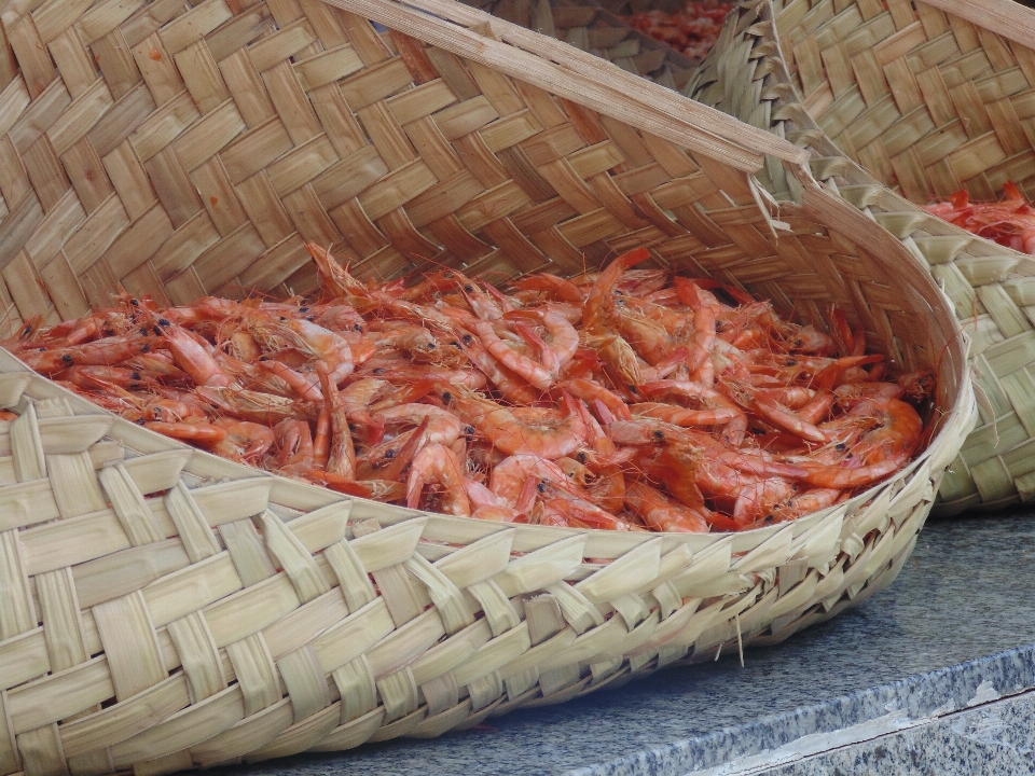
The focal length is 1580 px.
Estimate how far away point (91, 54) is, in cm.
79.3
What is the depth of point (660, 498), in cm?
68.5
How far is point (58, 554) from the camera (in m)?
0.52
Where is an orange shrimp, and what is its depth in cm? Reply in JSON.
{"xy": [518, 430], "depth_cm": 68.8}
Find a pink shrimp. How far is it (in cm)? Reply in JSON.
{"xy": [663, 511], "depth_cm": 66.7}
